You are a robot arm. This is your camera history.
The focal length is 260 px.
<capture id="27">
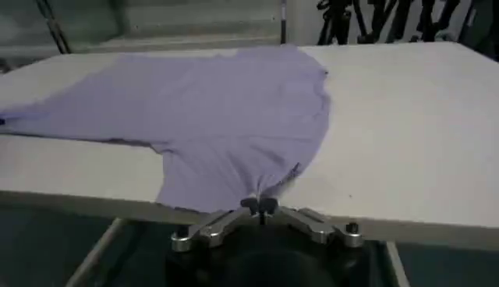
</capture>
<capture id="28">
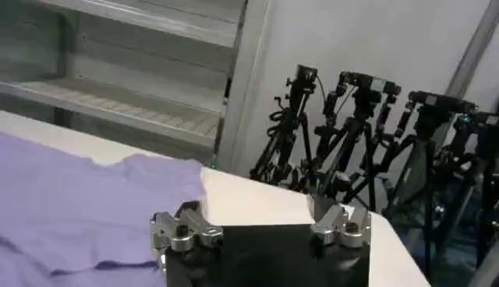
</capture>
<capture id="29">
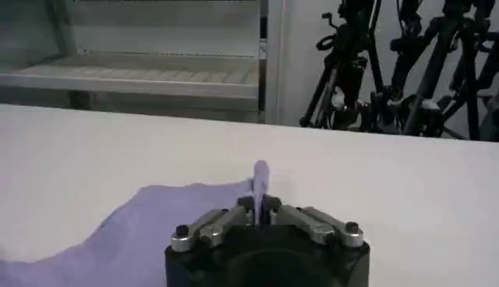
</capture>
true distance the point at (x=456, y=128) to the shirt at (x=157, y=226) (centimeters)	133.1
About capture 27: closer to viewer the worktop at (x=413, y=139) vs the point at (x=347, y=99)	worktop at (x=413, y=139)
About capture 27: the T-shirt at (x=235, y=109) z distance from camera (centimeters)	42.5
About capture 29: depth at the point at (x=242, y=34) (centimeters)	100.7
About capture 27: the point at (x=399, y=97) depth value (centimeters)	42.2
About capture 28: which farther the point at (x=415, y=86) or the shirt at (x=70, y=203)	point at (x=415, y=86)
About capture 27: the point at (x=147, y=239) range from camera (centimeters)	107.6
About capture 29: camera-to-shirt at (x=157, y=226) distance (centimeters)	20.2
